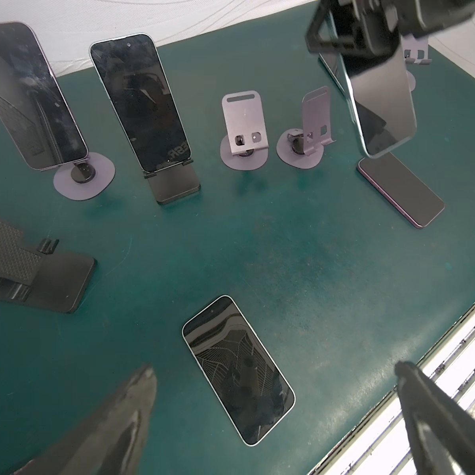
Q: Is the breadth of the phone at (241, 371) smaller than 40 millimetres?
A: No.
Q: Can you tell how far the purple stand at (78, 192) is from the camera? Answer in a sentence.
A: From the viewpoint of this photo, the purple stand at (78, 192) is 402 millimetres away.
